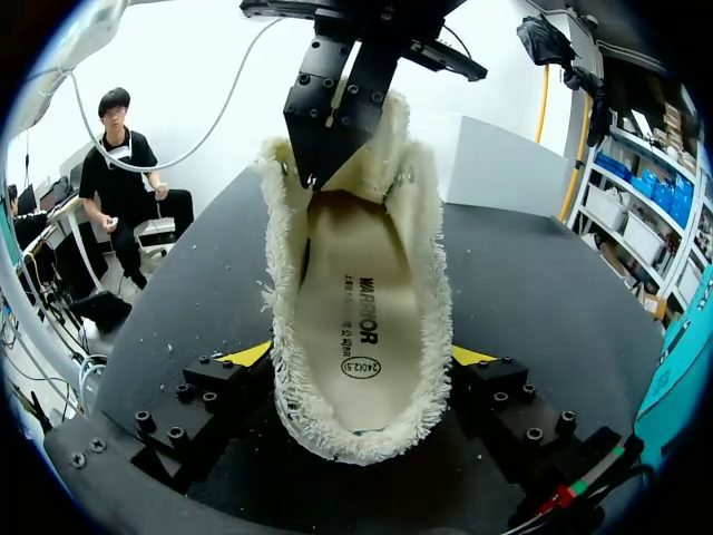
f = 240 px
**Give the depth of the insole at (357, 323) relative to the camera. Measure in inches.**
Looks like 4.6 in.

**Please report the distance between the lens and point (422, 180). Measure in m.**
Roughly 0.106 m from the viewpoint.

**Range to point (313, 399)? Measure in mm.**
It's roughly 69 mm from the lens.

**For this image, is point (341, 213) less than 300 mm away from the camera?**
yes

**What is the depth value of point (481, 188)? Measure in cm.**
It's 32.9 cm away.

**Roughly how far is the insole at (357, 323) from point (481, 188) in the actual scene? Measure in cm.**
Just about 32.9 cm.

